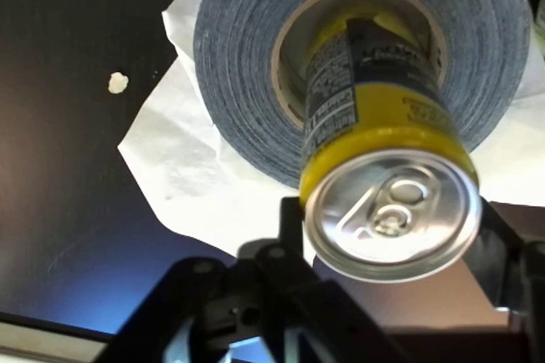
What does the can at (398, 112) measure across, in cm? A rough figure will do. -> 5 cm
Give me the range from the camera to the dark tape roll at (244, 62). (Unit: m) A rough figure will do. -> 0.22 m
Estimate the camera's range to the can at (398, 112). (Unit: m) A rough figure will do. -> 0.14 m
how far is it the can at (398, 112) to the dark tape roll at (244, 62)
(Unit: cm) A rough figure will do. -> 11 cm
